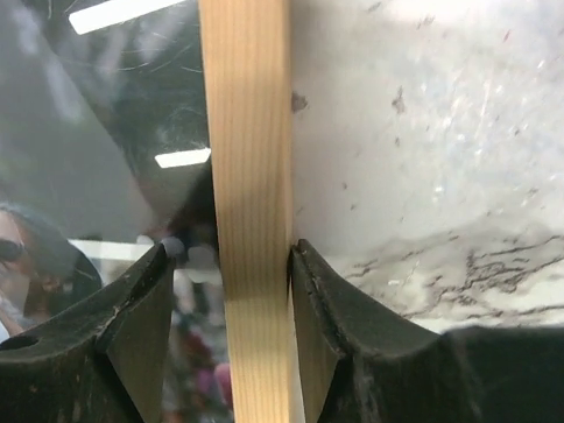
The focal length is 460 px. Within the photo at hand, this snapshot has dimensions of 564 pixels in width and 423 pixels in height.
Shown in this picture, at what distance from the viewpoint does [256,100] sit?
114 millimetres

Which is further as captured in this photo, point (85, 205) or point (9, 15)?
point (85, 205)

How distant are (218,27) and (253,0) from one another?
1.0cm

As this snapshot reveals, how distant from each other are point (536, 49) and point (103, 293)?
0.122 meters

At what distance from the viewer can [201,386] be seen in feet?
0.615

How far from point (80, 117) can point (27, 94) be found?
19mm

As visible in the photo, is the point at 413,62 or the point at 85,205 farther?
the point at 85,205

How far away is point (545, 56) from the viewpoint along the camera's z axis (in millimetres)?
119

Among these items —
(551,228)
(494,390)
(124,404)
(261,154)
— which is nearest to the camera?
(494,390)

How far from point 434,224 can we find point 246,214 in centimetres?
6.0

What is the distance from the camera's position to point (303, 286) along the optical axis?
0.343 feet

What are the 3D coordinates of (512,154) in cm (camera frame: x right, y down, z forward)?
(6.5, -1.6, 13.2)

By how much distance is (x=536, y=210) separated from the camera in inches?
5.49

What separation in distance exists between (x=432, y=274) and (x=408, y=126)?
52mm

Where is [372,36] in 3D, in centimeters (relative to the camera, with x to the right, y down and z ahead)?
(2.4, -4.7, 12.1)

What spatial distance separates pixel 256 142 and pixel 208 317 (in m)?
0.081

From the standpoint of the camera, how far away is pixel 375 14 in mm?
119

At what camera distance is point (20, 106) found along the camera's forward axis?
0.143 meters

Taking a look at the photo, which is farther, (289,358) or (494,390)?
(289,358)

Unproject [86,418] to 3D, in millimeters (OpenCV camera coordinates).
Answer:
(-27, 29, 62)

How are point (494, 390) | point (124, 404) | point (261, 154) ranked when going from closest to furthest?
1. point (494, 390)
2. point (124, 404)
3. point (261, 154)

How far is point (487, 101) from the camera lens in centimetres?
12.6

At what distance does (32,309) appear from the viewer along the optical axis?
7.25 inches
